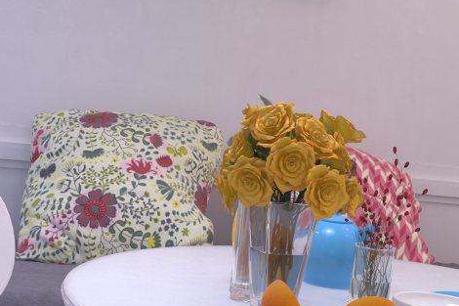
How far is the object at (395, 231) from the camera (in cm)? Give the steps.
Opposite edges: (383, 159), (385, 297)
Real size: about 25.0 cm
Size in pixels = sqrt((385 - 383)^2 + (297 - 159)^2) = 138 px
Focal length: about 870 px
Distance = focal length * real size / size in pixels = 870 * 25.0 / 138 = 157.6 cm
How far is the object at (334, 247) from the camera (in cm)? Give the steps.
Opposite edges: (338, 214), (325, 287)
Real size: about 14.8 cm
Size in pixels = sqrt((338 - 325)^2 + (287 - 214)^2) = 74 px
Distance = focal length * real size / size in pixels = 870 * 14.8 / 74 = 174.0 cm
